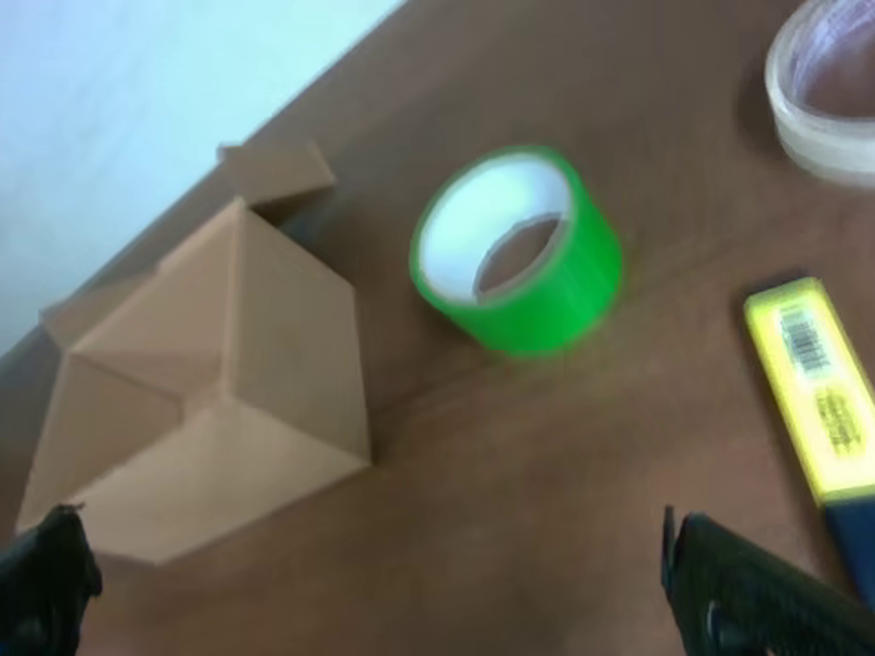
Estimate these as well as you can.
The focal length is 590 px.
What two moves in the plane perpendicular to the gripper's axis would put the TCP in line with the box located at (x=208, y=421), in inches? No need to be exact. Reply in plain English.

The sideways and vertical offset from the gripper's axis to the box located at (x=208, y=421) is 3 in to the left and 3 in down.

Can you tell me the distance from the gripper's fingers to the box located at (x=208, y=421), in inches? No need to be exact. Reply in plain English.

The Euclidean distance from the gripper fingertips to the box located at (x=208, y=421) is 8 in.

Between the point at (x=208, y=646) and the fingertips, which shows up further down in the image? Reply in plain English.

The point at (x=208, y=646) is further down in the image.

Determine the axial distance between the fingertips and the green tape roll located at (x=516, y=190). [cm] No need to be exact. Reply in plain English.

Along where the gripper points, the separation between its tips and the green tape roll located at (x=516, y=190) is 23 cm.

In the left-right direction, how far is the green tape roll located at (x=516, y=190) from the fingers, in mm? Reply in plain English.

Relative to the jaws, the side-to-side position of the green tape roll located at (x=516, y=190) is 67 mm to the right.

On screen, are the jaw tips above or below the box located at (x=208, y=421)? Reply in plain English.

In the shot, the jaw tips are below the box located at (x=208, y=421).

